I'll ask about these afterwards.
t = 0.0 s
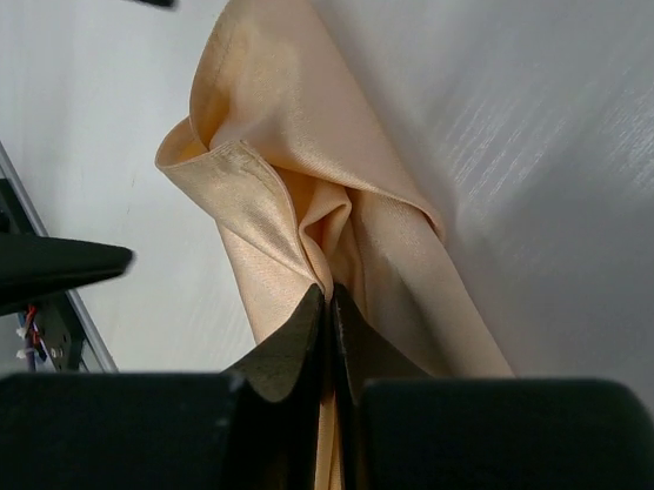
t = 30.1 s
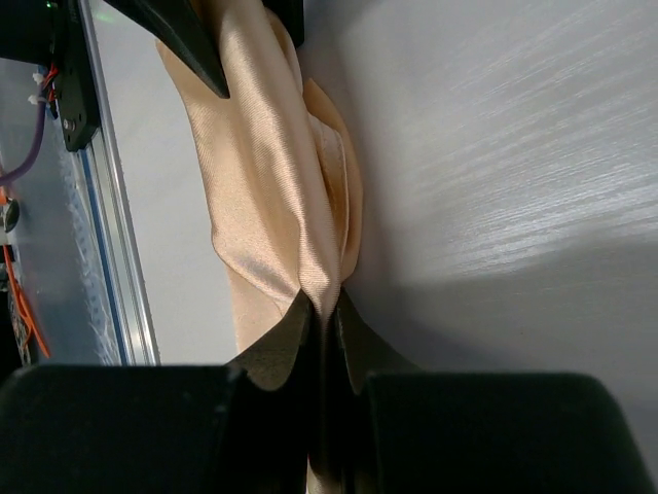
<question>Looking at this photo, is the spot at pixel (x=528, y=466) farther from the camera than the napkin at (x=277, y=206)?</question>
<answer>No</answer>
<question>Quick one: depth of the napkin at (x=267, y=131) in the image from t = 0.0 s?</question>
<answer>13.0 centimeters</answer>
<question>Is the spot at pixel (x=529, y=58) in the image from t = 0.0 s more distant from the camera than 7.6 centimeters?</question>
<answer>Yes</answer>
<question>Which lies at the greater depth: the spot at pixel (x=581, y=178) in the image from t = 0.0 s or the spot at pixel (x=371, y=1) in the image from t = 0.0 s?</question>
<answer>The spot at pixel (x=371, y=1) in the image from t = 0.0 s</answer>
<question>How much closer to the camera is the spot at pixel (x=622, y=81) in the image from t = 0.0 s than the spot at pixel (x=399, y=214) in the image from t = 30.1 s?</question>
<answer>3.9 centimeters</answer>
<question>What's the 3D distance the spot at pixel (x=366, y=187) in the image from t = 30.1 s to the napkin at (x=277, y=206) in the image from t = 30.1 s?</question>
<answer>3.1 centimeters</answer>
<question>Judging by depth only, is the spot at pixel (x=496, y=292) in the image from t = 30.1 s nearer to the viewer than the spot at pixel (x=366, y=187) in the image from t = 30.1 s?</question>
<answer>Yes</answer>
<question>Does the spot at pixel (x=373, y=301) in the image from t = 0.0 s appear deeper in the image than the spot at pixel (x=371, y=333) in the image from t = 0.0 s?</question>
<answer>Yes</answer>
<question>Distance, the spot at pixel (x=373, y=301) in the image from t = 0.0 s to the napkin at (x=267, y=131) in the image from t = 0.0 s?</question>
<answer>5.6 centimeters</answer>
